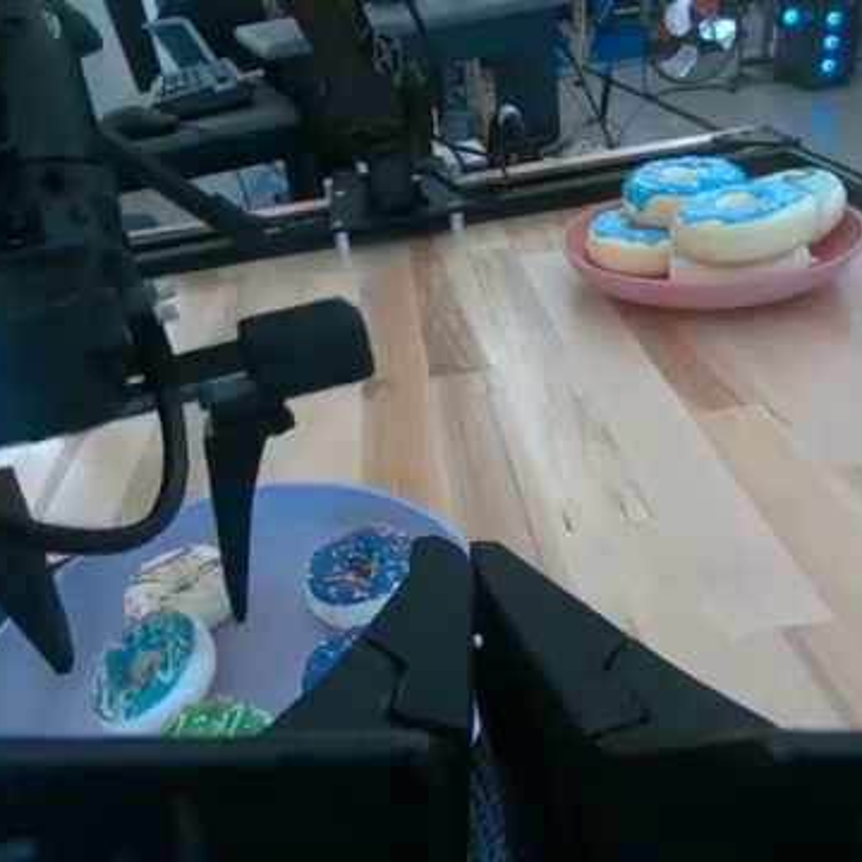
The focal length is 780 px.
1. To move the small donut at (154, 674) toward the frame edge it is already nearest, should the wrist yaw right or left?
right
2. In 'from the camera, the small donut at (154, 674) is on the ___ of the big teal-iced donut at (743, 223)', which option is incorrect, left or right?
right
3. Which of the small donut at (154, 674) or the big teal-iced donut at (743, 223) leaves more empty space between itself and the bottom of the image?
the big teal-iced donut
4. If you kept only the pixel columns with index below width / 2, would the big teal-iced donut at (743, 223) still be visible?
no
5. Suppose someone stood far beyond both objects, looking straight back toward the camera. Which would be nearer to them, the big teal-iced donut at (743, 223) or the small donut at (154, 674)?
the big teal-iced donut
